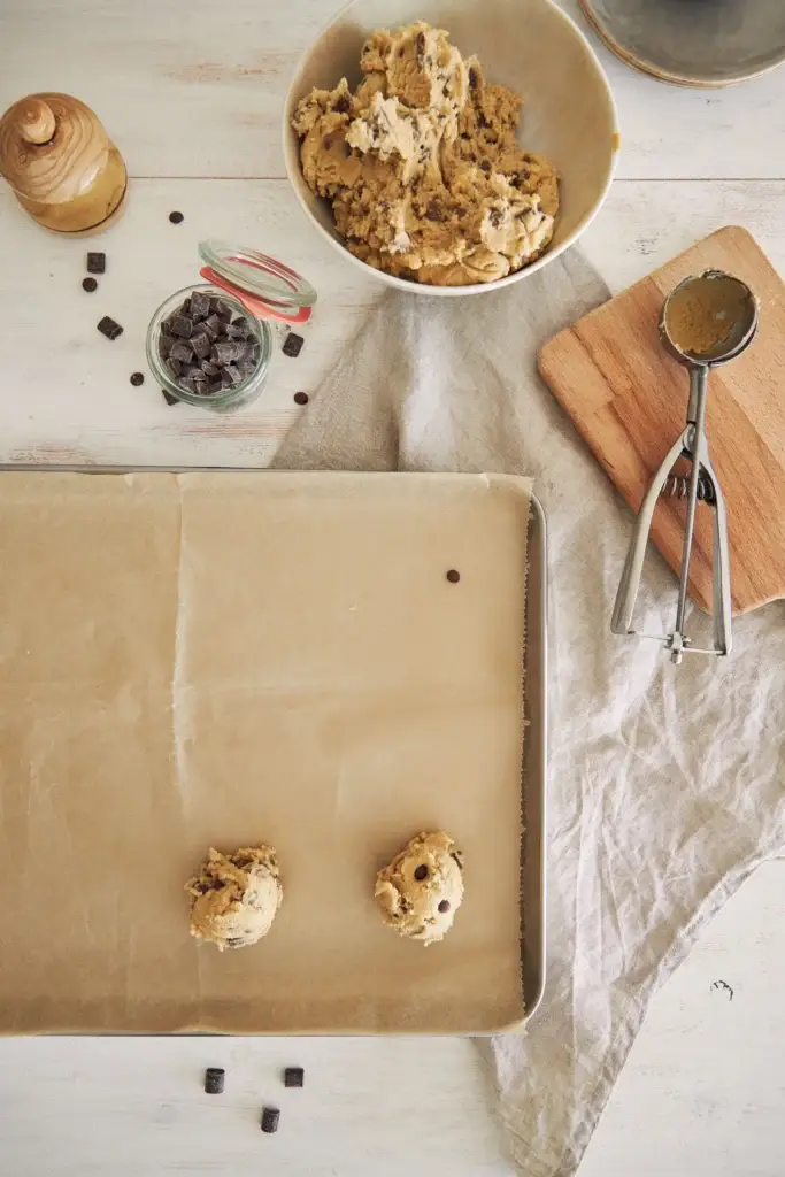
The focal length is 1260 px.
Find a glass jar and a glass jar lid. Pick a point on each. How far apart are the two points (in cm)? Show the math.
Glass jar: at (245, 299), depth ≈ 70.5 cm
Glass jar lid: at (258, 282), depth ≈ 70.8 cm
Difference across the image ≈ 1.3 cm
Depth difference = 70.8 - 70.5 = 0.3 cm
Total distance = √(difference across the image² + depth difference²) = √(1.3² + 0.3²) = 1.3 cm
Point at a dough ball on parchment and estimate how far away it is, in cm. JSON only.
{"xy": [423, 887], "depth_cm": 65.1}
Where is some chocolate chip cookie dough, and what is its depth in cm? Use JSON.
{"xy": [428, 164], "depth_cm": 63.7}
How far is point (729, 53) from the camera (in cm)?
70.6
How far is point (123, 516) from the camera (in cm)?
69.3
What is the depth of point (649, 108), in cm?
72.5
